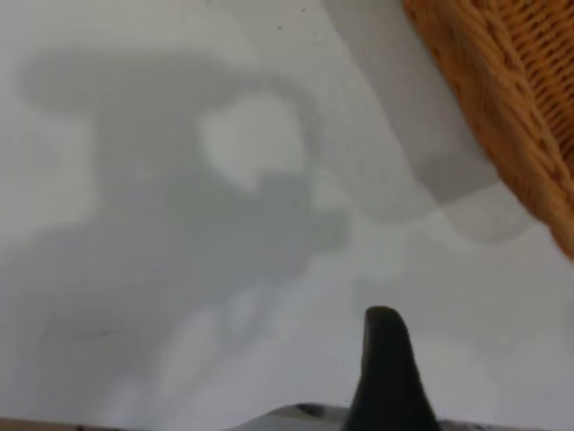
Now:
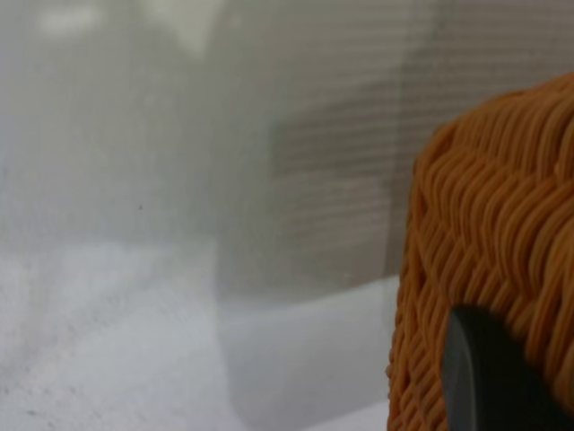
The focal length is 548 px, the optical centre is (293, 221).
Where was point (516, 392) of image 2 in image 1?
on the gripper
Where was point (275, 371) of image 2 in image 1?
[445, 156]
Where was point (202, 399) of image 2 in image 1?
[393, 149]
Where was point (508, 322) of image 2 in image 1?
on the gripper
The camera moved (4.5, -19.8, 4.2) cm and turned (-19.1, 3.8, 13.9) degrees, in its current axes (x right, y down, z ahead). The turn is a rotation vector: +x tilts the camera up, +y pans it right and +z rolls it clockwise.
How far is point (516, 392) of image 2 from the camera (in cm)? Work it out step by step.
In image 1: it moves with the camera, so can't triangulate
Estimated depth ≈ 9.2 cm
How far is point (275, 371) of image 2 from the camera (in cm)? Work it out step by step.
In image 1: (445, 156)
Lens distortion: small
Corrected for the turn = (445, 156) rotated by (19.1, -3.8, -13.9) degrees = (376, -76)
Disparity in y = -76 - 371 = -447 px
Pixels from centre = -76 - 221 = -297 px
Depth = (focal length * move down - pixels from centre * move ahead) / disparity = (548 * (-19.8) - (-297) * 4.2) / (-447) = (-10850.4 - (-1247.4)) / (-447) = -9603 / (-447) = 21.5 cm
